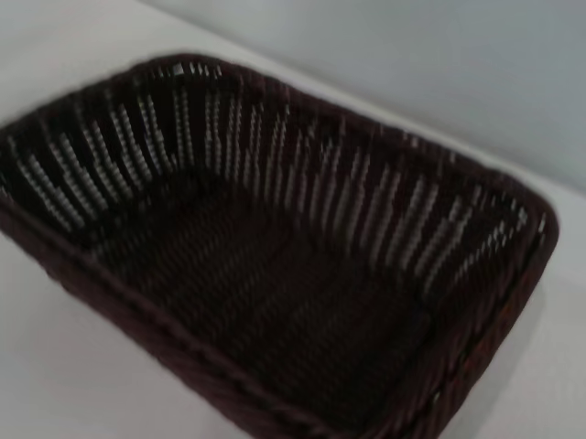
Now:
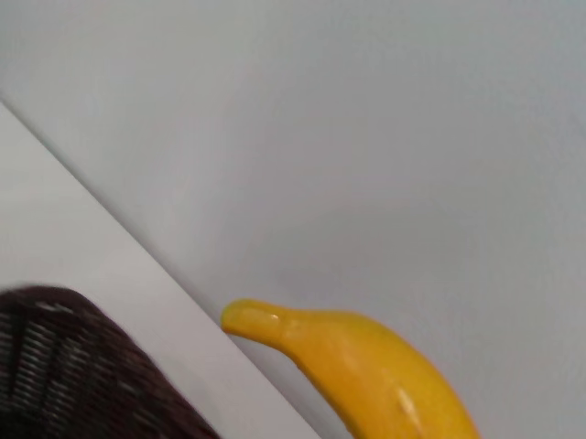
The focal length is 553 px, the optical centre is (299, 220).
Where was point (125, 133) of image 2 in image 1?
out of view
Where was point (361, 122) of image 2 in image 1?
out of view
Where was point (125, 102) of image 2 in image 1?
out of view
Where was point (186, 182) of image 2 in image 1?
out of view
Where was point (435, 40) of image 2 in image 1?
out of view
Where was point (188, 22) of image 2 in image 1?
out of view
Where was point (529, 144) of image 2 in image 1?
out of view
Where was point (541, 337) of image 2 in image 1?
out of view
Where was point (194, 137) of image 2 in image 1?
out of view
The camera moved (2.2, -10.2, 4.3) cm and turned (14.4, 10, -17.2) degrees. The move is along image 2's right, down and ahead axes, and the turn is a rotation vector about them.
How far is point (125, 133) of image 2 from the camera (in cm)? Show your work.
In image 1: out of view, so can't triangulate
Estimated depth: about 56.0 cm
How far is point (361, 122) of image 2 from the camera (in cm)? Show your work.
In image 1: out of view, so can't triangulate
Estimated depth: about 39.5 cm
